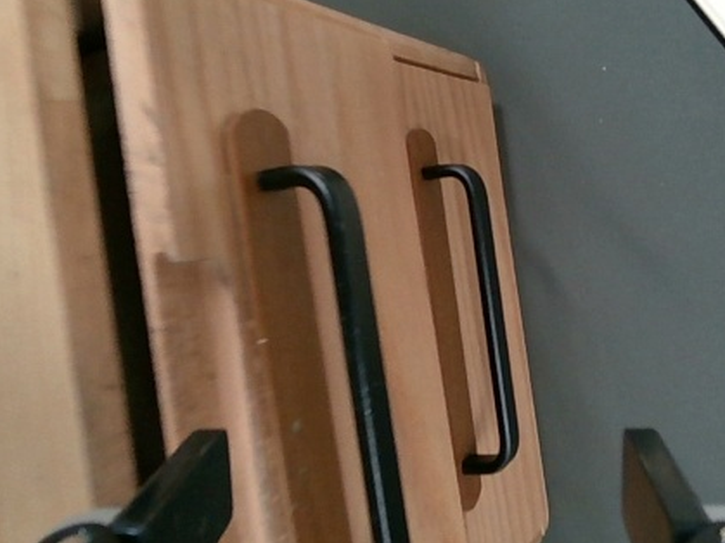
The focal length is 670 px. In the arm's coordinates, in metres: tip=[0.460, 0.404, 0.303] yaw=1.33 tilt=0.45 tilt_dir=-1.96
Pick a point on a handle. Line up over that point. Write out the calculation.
Handle: at (324, 184)
Going straight down, the gripper lands at: (655, 259)
Error right in the picture ≈ -0.055 m
Error up in the picture ≈ 0.059 m
Picture right, in the arm's axes = (cos(yaw), sin(yaw)) = (cos(1.33), sin(1.33)) = (0.238, 0.971)
Picture up, in the arm's axes = (-sin(yaw), cos(yaw)) = (-0.971, 0.238)
Move = error right × picture right + error up × picture up = -0.055 × (0.238, 0.971) + 0.059 × (-0.971, 0.238) = (-0.070, -0.039) m
New position = tip + move = (0.460, 0.404) + (-0.070, -0.039) = (0.390, 0.365) m
Length of the move = √((-0.070)² + (-0.039)²) = 0.080 m
Lined up to begin with (within 0.02 m)? 0.080 ≥ 0.02, so no
